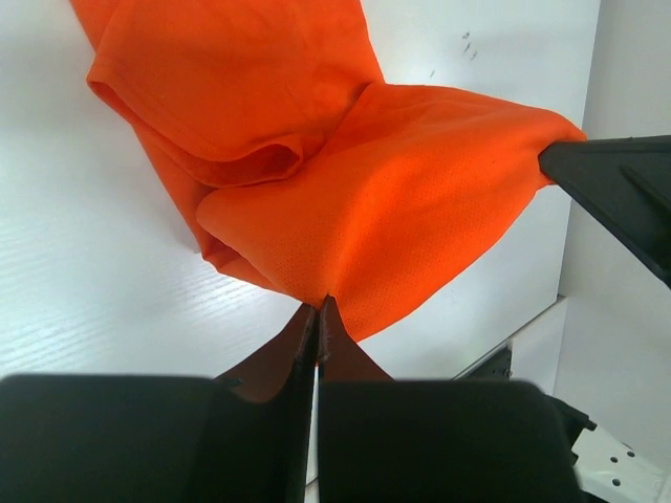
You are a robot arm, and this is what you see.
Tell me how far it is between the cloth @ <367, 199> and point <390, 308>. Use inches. around 1.8 inches
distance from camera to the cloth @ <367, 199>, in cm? around 16.4 centimetres
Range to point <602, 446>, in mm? around 445 millimetres
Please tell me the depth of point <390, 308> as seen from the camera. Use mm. around 165 millimetres
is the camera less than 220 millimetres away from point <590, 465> no
